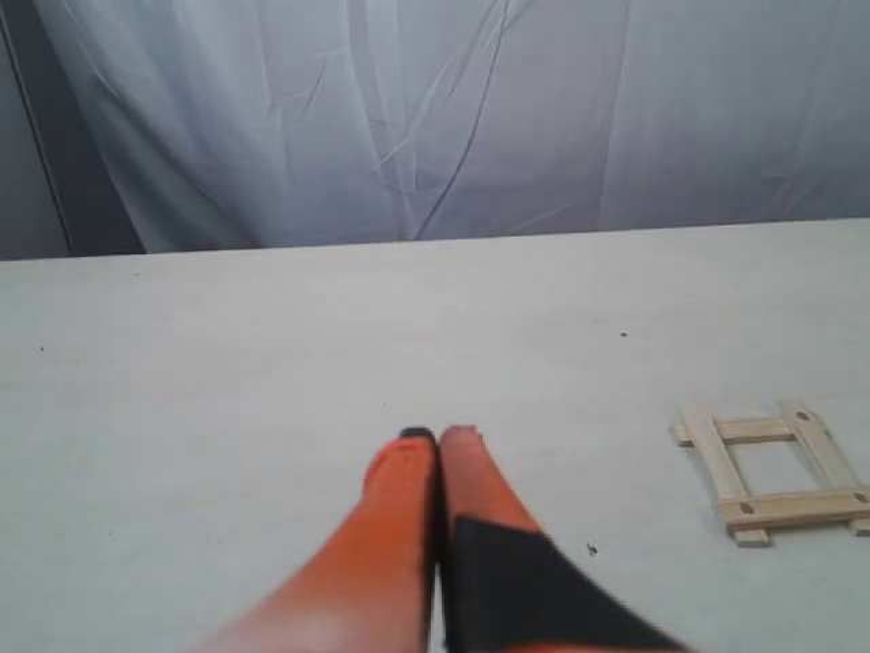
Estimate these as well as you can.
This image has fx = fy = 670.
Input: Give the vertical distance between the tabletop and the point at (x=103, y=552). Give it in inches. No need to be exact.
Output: Its height is 0 in.
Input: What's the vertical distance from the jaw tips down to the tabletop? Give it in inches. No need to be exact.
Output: The tips are 10 in up.
